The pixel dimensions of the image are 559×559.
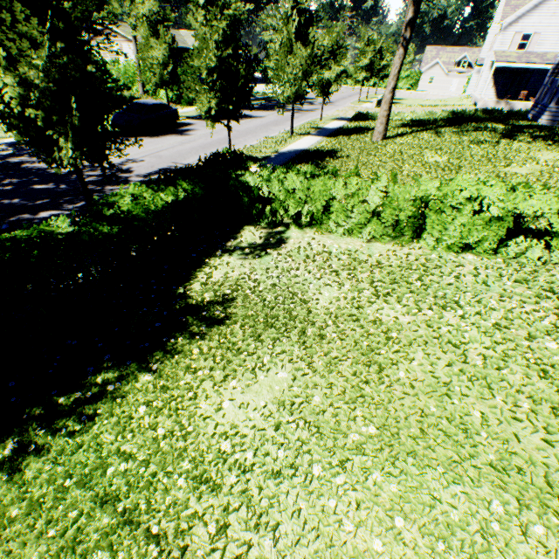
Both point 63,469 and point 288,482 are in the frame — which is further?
point 63,469

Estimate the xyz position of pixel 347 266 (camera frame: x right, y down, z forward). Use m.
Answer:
(1.56, -0.29, 6.43)

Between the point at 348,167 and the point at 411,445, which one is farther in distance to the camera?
the point at 348,167

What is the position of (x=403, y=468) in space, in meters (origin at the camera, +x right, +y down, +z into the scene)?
(1.40, 2.12, 3.13)

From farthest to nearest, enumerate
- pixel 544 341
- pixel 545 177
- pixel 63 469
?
1. pixel 545 177
2. pixel 544 341
3. pixel 63 469

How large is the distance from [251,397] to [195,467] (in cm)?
105

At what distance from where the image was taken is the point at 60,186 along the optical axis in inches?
437

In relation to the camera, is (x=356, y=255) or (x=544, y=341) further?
(x=356, y=255)

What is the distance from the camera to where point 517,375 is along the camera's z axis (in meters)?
3.95

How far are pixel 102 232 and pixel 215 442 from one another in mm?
4239

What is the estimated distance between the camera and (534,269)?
232 inches

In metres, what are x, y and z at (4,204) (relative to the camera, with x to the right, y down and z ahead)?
(-9.47, -2.58, 9.64)

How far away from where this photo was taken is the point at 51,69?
5520 mm

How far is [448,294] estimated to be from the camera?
18.0ft

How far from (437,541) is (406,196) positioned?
237 inches

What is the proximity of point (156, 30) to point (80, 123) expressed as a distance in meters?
19.4

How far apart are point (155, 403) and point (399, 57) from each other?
19762mm

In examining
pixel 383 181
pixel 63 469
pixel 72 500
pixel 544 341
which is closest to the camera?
pixel 72 500

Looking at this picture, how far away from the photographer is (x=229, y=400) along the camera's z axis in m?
3.91

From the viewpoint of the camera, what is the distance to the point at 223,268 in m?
6.80

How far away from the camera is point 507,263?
6.20 m

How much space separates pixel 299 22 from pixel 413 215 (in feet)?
53.8

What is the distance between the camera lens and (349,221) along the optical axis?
7.30 metres
